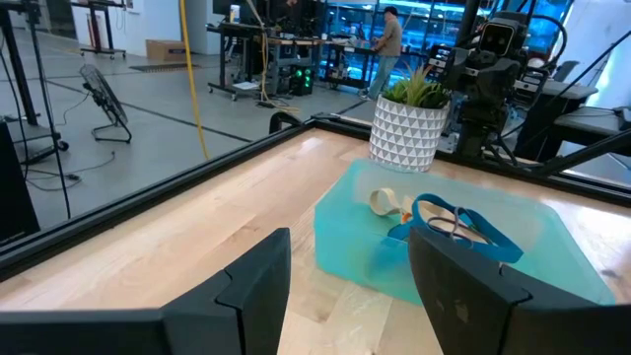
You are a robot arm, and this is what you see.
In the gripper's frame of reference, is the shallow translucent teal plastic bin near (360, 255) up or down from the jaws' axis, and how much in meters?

0.115 m down

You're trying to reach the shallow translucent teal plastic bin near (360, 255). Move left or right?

right

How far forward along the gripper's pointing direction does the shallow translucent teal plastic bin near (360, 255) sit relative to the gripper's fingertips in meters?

0.163 m

